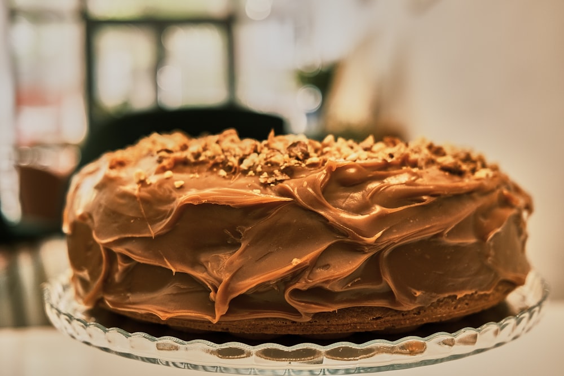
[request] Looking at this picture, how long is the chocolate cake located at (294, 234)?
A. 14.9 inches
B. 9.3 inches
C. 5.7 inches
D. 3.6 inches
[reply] B. 9.3 inches
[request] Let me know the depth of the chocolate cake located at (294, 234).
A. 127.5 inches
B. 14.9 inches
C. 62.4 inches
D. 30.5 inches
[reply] B. 14.9 inches
